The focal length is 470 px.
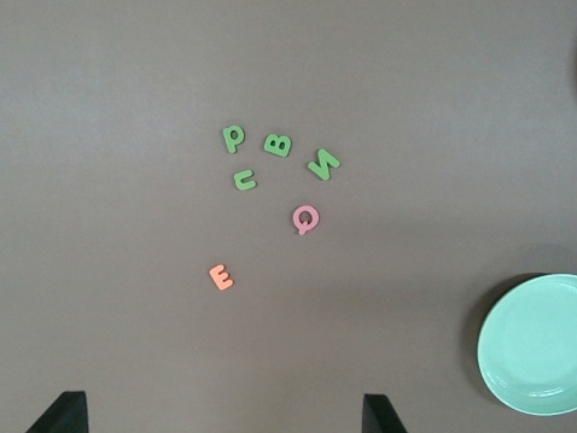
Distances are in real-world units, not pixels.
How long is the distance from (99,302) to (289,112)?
35.7 centimetres

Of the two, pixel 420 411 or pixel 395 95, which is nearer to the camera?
pixel 395 95

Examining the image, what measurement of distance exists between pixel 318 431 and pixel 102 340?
332 mm

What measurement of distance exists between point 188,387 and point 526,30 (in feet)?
2.094

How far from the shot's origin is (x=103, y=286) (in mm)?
612

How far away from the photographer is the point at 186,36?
58.3 cm

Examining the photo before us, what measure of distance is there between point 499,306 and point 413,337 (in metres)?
0.117

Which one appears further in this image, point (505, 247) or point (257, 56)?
point (505, 247)

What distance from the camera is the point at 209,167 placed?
60.3 cm

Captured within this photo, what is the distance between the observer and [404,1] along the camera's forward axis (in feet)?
1.953

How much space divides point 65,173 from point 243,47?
0.278 m

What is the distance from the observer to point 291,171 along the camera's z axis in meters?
0.611

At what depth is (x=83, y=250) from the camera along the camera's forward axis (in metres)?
0.605

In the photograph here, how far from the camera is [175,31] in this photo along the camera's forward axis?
581mm

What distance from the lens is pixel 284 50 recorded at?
593mm

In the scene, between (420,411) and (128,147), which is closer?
(128,147)

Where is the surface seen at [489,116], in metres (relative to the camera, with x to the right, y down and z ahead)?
(0.253, -0.126, 0.619)

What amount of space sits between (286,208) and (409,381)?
300 mm

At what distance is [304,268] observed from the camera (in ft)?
2.056

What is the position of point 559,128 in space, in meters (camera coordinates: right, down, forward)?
(0.343, -0.111, 0.626)

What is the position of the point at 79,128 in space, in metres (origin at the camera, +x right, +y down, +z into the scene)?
(-0.269, -0.113, 0.586)
